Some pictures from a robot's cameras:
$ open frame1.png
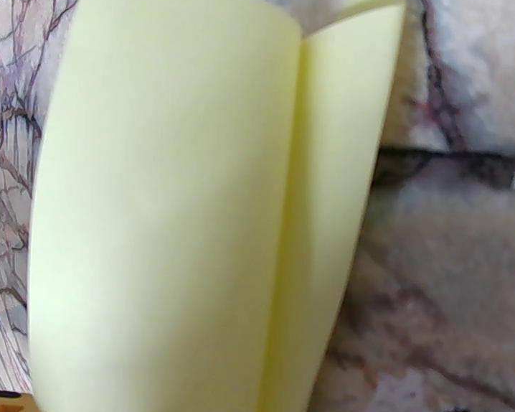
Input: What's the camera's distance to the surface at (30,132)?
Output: about 215 millimeters
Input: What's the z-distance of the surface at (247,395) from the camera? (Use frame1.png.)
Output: about 91 millimeters
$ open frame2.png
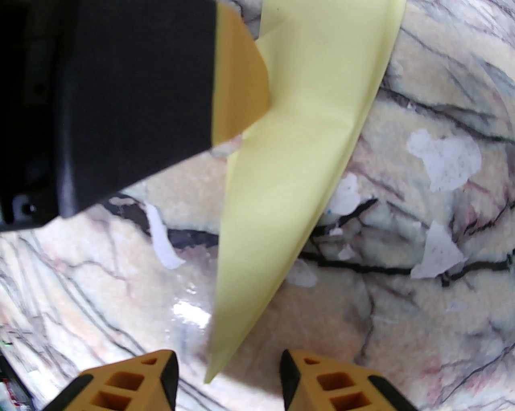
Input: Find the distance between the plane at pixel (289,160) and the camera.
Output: about 85 millimeters
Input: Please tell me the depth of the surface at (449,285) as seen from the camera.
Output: about 72 millimeters
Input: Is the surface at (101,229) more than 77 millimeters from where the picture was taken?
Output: yes
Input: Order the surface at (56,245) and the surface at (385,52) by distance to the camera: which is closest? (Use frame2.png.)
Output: the surface at (385,52)
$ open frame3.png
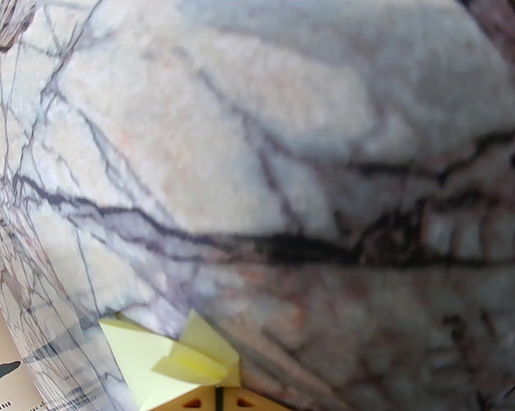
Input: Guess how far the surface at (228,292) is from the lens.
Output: about 82 millimeters
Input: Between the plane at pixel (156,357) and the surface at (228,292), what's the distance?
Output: about 54 millimeters
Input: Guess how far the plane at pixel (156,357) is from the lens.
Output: about 113 millimeters
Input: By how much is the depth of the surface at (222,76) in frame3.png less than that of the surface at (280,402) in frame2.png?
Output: 26 millimeters
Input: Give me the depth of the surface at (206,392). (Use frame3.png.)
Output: about 78 millimeters
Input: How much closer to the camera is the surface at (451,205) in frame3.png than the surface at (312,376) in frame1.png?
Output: 46 millimeters
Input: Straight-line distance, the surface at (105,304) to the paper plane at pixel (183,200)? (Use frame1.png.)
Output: about 23 millimeters
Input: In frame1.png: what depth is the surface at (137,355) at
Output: about 81 millimeters
